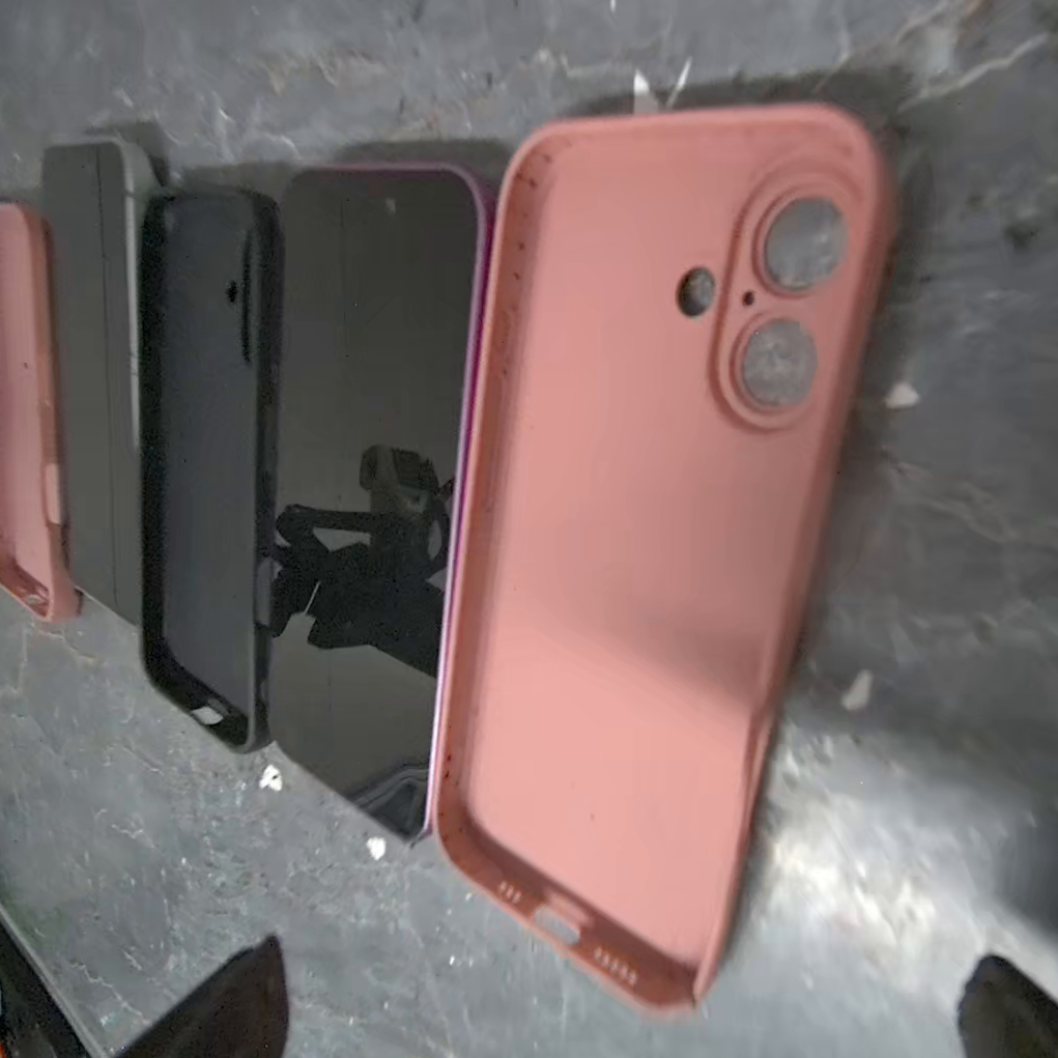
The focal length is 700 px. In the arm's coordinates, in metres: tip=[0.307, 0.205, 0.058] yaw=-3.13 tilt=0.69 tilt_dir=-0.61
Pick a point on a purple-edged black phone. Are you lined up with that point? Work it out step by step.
Purple-edged black phone: at (372, 481)
Going straight down, the gripper lands at: (741, 858)
Gap right in the picture ≈ -0.097 m
Gap up in the picture ≈ 0.067 m
Picture right, in the arm's axes = (cos(yaw), sin(yaw)) = (cos(-3.13), sin(-3.13)) = (-1.000, -0.012)
Picture up, in the arm's axes = (-sin(yaw), cos(yaw)) = (0.012, -1.000)
Move = gap right · picture right + gap up · picture up = -0.097 · (-1.000, -0.012) + 0.067 · (0.012, -1.000) = (0.098, -0.066) m
Goal = tip + move = (0.307, 0.205) + (0.098, -0.066) = (0.405, 0.139) m
Distance to move = √(0.098² + (-0.066)²) = 0.118 m
Lined up (within 0.02 m)? 0.118 ≥ 0.02, so no
